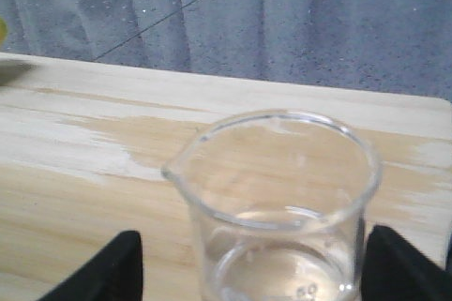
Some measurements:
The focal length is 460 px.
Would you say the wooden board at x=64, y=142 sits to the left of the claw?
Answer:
yes
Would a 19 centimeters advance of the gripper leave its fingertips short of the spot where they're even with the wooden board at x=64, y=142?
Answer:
no
